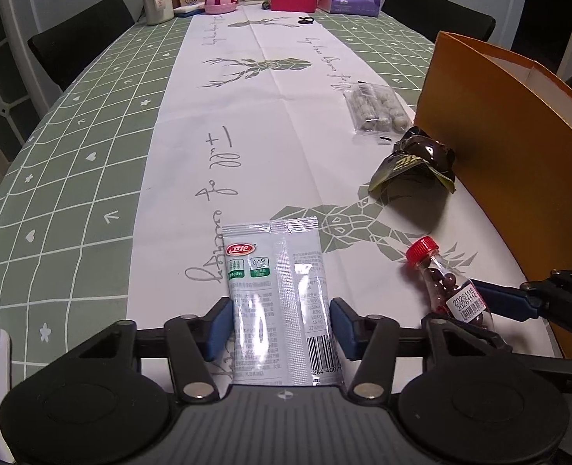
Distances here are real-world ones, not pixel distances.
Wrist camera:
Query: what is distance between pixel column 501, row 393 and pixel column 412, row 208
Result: 18.2 cm
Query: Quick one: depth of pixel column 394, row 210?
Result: 20.9 cm
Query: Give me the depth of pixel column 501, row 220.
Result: 19.4 cm
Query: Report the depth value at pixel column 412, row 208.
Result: 21.2 cm
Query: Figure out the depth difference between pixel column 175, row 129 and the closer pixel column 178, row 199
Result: 5.4 cm
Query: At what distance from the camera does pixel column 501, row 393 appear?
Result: 4.6 cm
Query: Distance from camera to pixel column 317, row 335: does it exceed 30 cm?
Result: nope
